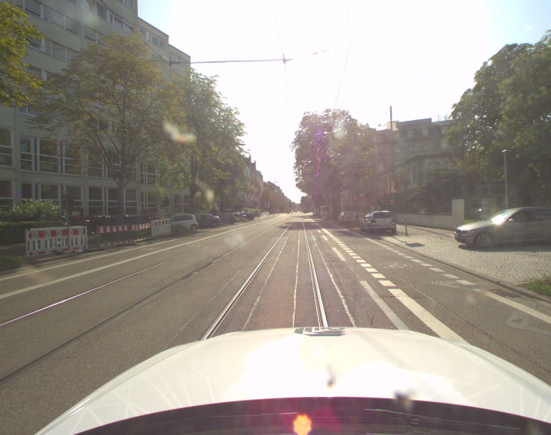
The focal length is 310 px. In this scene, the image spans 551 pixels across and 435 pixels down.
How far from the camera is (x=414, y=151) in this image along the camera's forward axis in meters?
61.4

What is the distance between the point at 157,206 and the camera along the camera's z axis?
39.2m

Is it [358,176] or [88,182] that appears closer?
[358,176]

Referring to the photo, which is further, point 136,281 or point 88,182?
point 88,182

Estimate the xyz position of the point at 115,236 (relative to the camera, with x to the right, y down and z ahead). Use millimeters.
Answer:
(-9517, 1136, 20327)

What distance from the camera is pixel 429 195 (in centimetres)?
3001

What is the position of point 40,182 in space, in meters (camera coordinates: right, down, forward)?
(-19.10, -2.90, 28.30)

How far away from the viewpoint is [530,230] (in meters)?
10.1

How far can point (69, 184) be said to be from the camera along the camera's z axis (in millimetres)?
30236

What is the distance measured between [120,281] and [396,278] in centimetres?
604

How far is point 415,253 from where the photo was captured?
10535 mm

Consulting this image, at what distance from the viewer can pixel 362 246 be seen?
12.3m

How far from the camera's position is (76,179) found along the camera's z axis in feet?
101

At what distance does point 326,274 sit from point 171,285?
10.9 ft

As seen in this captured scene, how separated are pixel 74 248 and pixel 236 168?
30983mm

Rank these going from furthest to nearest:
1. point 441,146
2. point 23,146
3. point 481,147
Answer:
point 441,146 → point 23,146 → point 481,147

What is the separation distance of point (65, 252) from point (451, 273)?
1317 cm

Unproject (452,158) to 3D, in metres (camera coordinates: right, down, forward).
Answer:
(21.48, -7.09, 34.66)

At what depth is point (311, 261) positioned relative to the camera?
8713mm

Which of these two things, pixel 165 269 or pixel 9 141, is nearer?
pixel 165 269

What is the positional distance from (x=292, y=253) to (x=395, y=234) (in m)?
8.71

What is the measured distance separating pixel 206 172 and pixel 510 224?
28234mm

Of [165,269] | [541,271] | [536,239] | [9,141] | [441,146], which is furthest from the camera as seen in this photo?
[441,146]
